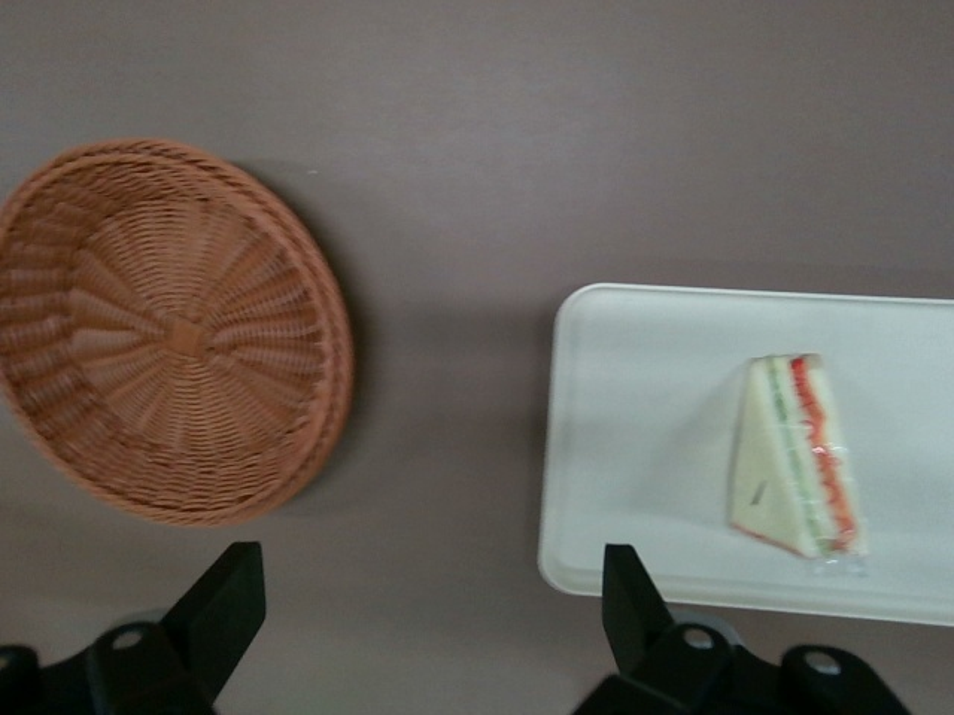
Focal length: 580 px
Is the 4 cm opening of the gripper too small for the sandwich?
Yes.
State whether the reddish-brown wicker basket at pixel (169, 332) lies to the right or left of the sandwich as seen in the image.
left
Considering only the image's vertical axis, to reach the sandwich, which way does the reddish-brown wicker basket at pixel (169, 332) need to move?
down
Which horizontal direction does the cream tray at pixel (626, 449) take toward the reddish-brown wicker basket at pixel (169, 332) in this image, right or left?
left
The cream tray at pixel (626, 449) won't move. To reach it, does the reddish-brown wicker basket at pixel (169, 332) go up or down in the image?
down
